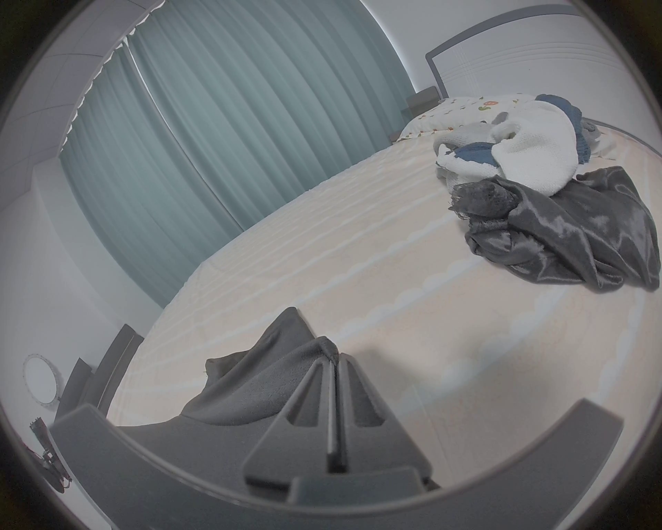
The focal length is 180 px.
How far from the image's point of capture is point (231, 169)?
1103 mm

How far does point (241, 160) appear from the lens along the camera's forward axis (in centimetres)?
108.5

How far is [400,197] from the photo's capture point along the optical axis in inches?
12.46

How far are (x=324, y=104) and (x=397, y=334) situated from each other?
55.63 inches

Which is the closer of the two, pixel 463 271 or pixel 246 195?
pixel 463 271

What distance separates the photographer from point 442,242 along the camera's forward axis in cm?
17.9

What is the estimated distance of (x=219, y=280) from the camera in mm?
533

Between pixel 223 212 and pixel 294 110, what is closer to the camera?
pixel 294 110

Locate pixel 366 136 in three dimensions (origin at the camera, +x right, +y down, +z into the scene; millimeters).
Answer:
(261, -923, 1107)

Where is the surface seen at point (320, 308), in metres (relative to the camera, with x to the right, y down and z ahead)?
(-0.012, 0.049, 0.201)

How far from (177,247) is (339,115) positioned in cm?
176.3

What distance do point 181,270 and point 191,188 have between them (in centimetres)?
86.7

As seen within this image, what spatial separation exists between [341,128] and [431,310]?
1.356 metres

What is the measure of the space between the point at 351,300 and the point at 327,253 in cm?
12.1

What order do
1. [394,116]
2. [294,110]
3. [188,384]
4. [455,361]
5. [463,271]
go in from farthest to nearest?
[394,116]
[294,110]
[188,384]
[463,271]
[455,361]

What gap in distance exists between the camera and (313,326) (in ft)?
0.605

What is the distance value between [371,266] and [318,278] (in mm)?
79

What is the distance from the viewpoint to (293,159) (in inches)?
44.72

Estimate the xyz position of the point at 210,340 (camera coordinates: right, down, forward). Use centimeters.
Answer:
(-21.7, 13.6, 27.2)

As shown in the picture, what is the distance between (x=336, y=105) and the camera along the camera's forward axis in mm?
968

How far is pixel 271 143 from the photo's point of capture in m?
1.055

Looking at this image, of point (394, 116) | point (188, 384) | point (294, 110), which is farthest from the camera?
point (394, 116)

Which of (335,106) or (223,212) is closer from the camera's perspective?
(335,106)
